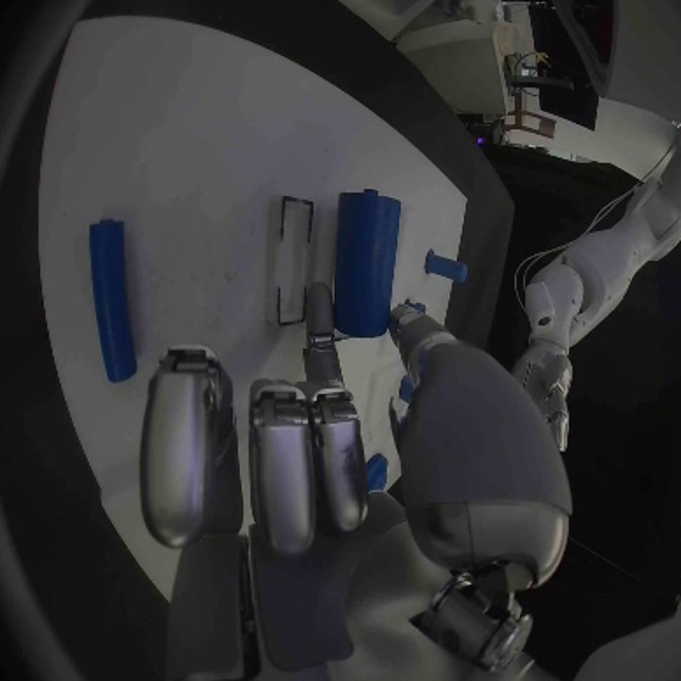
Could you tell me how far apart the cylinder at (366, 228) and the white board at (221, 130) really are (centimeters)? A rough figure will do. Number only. 8
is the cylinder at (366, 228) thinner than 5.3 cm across yes
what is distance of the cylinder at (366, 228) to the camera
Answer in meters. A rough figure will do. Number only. 0.11
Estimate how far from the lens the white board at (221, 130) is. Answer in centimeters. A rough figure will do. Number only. 8
